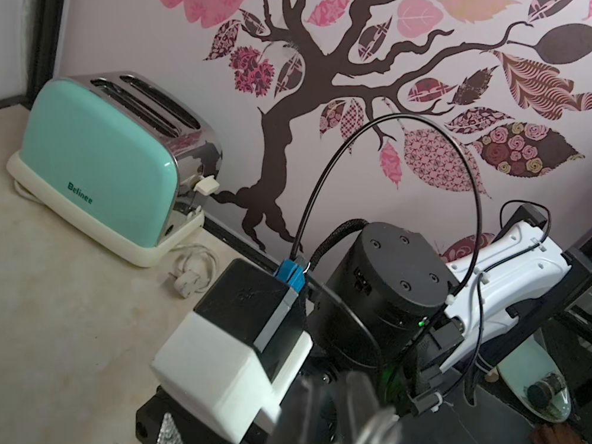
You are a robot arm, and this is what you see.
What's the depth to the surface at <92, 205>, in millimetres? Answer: about 626 millimeters
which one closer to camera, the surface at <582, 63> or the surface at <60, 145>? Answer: the surface at <582, 63>
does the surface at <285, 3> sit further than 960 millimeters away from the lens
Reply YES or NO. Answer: NO
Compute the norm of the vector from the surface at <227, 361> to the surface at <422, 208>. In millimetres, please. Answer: about 620 millimeters
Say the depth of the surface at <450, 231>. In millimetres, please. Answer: about 708 millimeters
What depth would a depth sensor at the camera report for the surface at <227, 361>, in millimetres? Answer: about 143 millimeters
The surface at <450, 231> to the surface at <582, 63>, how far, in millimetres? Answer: about 319 millimeters
